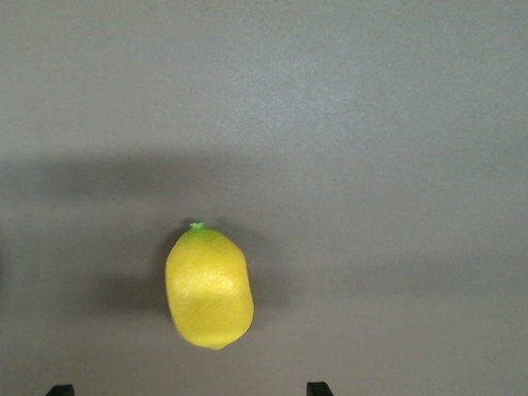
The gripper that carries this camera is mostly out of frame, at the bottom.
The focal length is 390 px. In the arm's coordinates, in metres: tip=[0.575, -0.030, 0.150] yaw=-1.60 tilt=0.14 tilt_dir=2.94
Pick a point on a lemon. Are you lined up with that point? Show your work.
Lemon: pixel (209, 288)
Where the gripper would land: (202, 299)
Gap right in the picture ~ 0.005 m
Gap up in the picture ~ 0.006 m
Picture right, in the arm's axes = (cos(yaw), sin(yaw)) = (cos(-1.60), sin(-1.60)) = (-0.029, -1.000)
Picture up, in the arm's axes = (-sin(yaw), cos(yaw)) = (1.000, -0.029)
Move = gap right * picture right + gap up * picture up = 0.005 * (-0.029, -1.000) + 0.006 * (1.000, -0.029) = (0.006, -0.005) m
Target = tip + move = (0.575, -0.030) + (0.006, -0.005) = (0.581, -0.035) m
Distance to move = sqrt(0.006**2 + (-0.005)**2) = 0.008 m
Lined up (within 0.02 m)? 0.008 < 0.02, so yes
